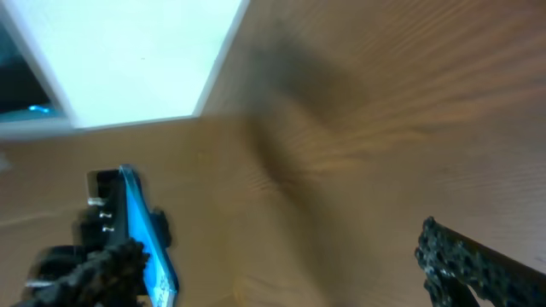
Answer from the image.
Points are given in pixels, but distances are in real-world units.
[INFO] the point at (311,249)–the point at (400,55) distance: 32.3cm
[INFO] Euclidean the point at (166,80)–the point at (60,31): 25.6cm
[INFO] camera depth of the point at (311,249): 45.5cm
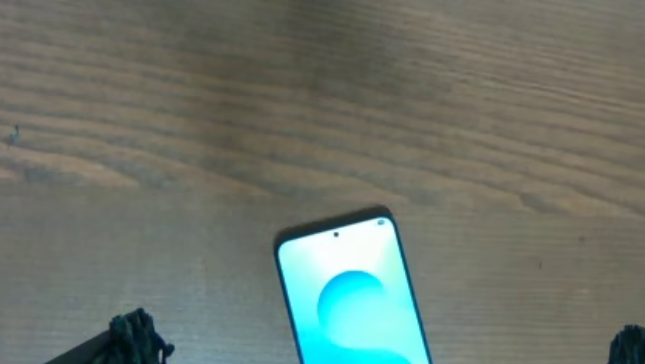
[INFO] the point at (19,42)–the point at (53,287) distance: 13.8cm
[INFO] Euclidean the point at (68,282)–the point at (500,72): 29.8cm
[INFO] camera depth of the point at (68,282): 28.6cm
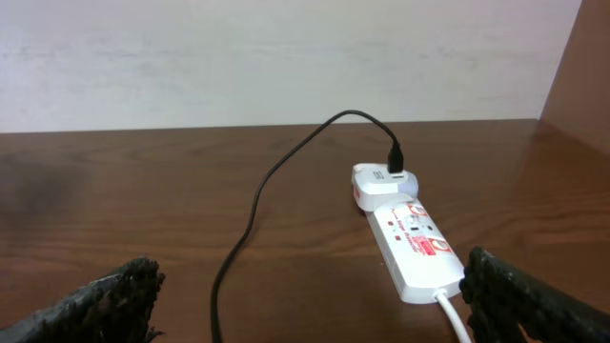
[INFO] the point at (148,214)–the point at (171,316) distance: 15.8cm
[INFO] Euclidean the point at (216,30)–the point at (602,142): 68.1cm
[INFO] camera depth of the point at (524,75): 61.1cm
